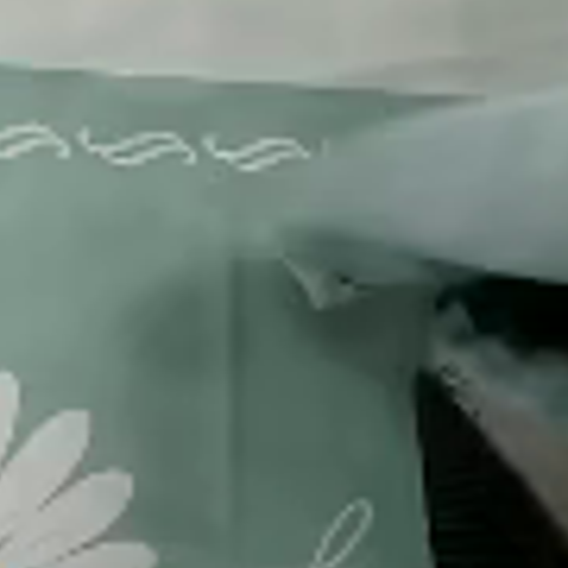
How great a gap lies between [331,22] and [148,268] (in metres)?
0.09

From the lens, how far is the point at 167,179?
38.8cm

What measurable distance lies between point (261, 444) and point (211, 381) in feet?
0.07

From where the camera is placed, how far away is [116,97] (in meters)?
0.38

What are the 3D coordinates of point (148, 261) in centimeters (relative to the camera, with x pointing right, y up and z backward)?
(-3.4, 0.6, -38.5)

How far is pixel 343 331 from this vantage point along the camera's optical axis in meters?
0.41

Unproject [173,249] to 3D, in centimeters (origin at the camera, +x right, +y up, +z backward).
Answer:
(-2.8, 0.9, -38.9)

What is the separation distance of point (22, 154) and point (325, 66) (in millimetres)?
90

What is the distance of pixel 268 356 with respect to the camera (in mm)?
400

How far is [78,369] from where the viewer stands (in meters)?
0.38

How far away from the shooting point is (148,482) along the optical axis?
383 millimetres

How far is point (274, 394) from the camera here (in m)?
0.40

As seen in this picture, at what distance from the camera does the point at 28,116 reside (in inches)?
14.62

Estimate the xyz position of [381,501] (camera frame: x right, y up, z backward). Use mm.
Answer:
(26, -58, -414)

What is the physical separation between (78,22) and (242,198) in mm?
63

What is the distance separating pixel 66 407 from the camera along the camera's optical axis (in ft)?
1.23

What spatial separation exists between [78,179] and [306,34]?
77mm

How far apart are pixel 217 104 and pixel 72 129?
0.04 meters
